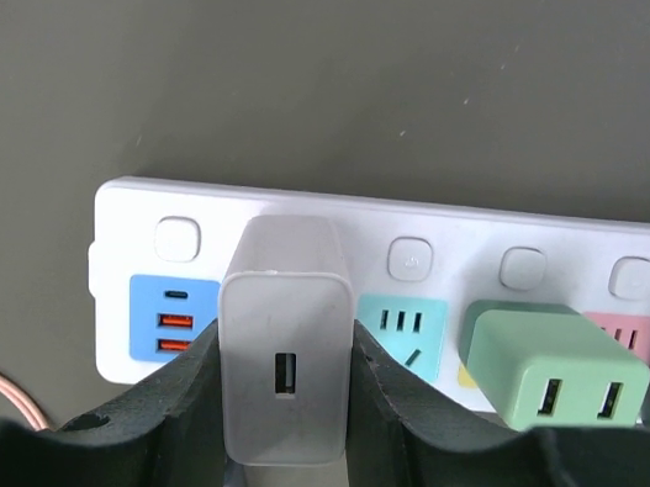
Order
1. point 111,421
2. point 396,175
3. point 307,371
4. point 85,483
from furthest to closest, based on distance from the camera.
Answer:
point 396,175 > point 307,371 > point 111,421 > point 85,483

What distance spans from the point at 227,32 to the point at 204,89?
0.075ft

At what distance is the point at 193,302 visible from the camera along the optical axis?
175 millimetres

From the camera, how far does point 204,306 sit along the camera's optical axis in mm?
176

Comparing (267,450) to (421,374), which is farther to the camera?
(421,374)

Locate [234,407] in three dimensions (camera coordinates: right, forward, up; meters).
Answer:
(-0.022, 0.115, -0.040)

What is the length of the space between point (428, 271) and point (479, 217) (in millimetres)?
26

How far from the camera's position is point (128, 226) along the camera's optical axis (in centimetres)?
16.9

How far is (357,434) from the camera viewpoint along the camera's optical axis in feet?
0.350

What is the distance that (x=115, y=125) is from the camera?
18.9 centimetres

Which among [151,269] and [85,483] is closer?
[85,483]

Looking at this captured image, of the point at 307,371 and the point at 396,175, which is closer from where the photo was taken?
the point at 307,371

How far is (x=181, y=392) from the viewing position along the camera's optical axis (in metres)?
0.087

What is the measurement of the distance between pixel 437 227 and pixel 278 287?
84 millimetres

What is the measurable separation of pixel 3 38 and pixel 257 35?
0.319ft

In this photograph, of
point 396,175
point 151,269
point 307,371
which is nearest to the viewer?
point 307,371

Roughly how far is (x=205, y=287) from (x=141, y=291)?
2.4 cm

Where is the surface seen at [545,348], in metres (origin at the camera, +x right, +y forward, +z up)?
(0.064, 0.142, -0.031)

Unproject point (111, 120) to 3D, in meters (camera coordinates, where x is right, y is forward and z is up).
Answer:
(-0.084, 0.188, 0.049)

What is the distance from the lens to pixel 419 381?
96 mm

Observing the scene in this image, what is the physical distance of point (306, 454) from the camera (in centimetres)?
12.0

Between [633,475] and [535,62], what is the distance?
7.56 inches

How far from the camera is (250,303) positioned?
11.0 centimetres
